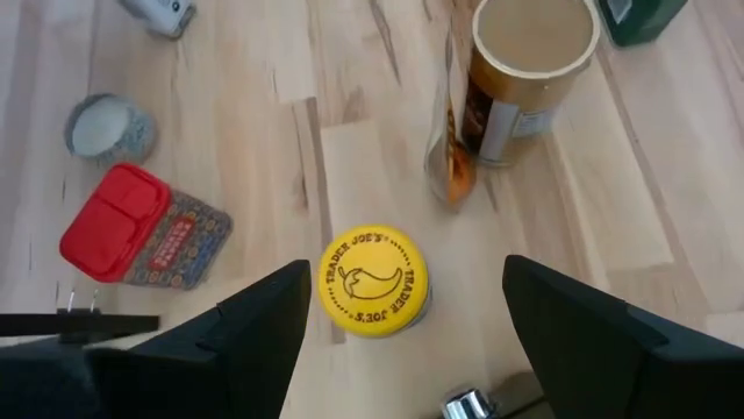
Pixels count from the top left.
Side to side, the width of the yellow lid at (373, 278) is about 4.6 centimeters.
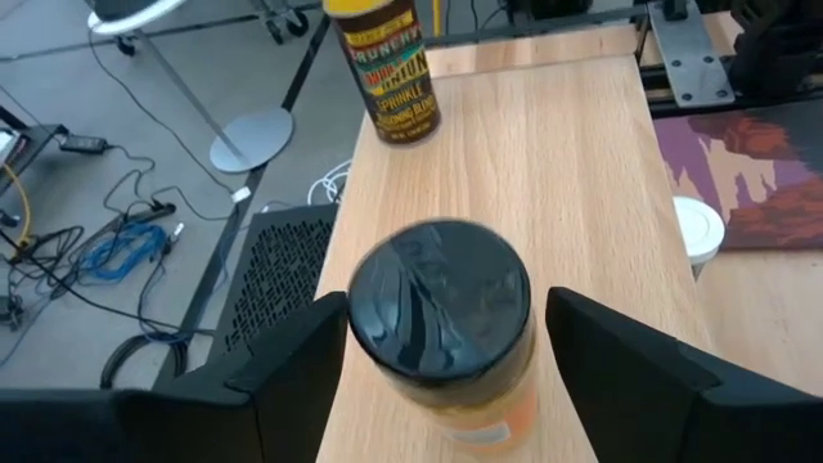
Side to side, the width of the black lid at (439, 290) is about 4.2 centimeters.
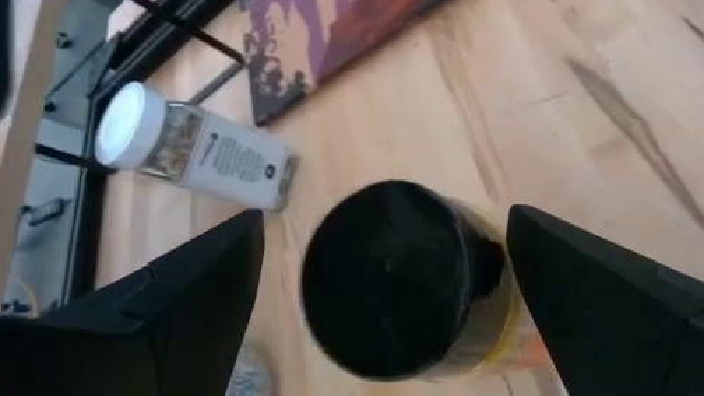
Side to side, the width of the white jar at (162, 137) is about 4.1 centimeters.
